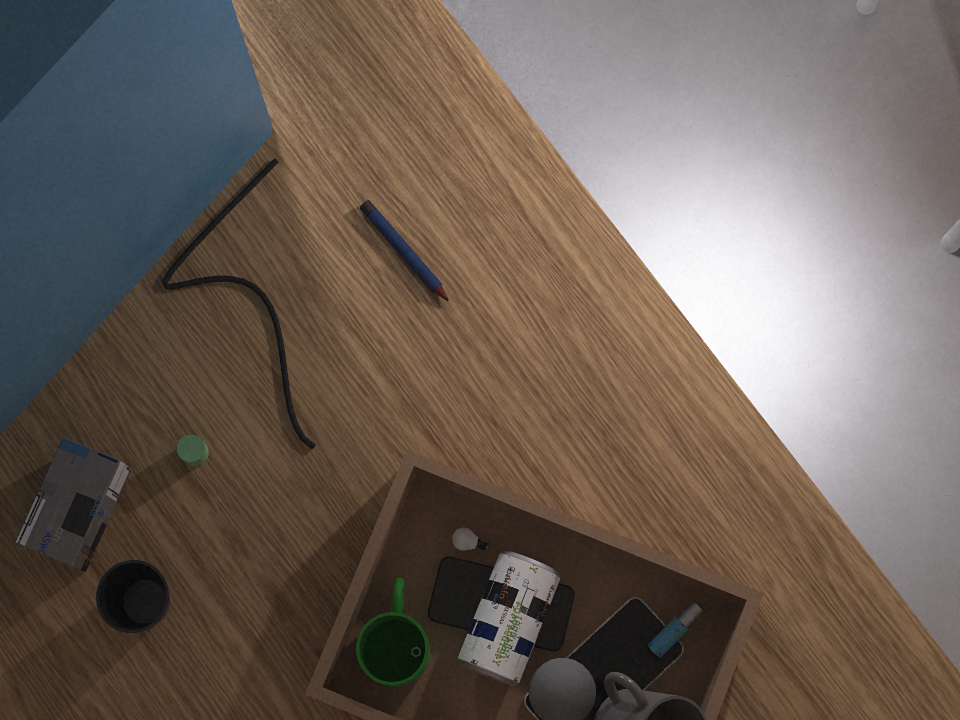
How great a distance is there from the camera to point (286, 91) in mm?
2082

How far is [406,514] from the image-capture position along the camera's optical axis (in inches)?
78.41

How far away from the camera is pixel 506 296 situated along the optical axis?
203.9 centimetres

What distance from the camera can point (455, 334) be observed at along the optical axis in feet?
6.664

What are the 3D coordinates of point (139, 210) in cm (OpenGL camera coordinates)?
(-33.2, 14.6, -188.5)

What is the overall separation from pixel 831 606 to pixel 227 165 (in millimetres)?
772

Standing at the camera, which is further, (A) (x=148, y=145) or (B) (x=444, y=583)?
(B) (x=444, y=583)

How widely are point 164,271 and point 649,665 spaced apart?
0.651 meters

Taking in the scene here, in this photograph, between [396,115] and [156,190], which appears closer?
[156,190]

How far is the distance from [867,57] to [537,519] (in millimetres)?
1211

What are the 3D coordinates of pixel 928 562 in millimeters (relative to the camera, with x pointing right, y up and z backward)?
(630, -284, -2718)

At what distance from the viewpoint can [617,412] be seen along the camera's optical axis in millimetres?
2016

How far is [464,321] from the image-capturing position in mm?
2034

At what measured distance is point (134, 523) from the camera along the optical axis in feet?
6.534

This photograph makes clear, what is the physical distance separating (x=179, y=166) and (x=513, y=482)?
468 millimetres

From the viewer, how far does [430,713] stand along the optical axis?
1.953m
